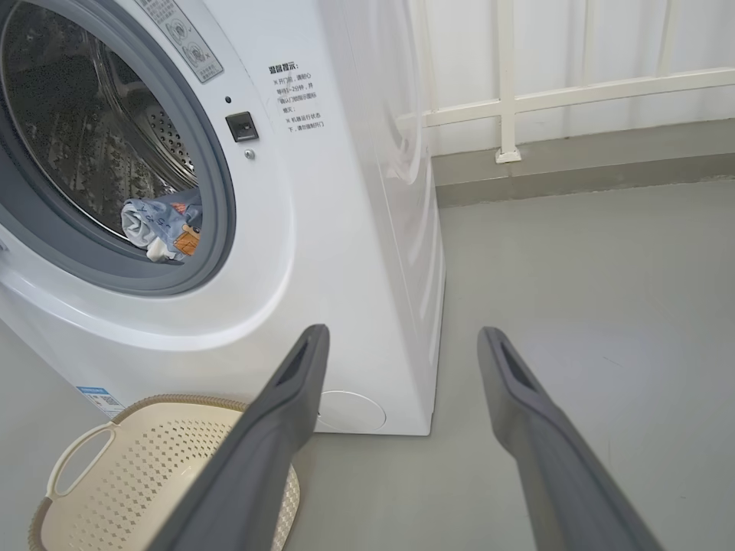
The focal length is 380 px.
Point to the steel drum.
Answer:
[55,112]

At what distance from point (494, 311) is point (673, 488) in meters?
0.367

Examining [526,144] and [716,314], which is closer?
[716,314]

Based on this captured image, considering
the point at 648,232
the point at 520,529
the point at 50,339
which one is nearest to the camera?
the point at 520,529

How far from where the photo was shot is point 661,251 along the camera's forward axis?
0.718 m

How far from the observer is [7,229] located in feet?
1.468

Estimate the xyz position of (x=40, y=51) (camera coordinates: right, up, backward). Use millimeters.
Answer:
(-416, 285, -474)

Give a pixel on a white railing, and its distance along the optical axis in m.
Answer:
(594, 92), 0.941 m

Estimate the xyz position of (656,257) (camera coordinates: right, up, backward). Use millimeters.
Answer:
(584, 36, -707)

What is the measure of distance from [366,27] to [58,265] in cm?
44.9

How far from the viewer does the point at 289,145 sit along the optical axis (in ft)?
0.962

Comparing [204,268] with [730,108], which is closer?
[204,268]

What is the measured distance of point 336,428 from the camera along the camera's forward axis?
1.730ft

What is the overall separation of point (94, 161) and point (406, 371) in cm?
58.7

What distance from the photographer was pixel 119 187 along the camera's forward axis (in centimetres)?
63.1

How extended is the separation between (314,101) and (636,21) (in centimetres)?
104.0

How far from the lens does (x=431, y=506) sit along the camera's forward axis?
0.451m

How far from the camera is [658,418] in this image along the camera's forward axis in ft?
1.510

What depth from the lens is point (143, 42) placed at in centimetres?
28.6
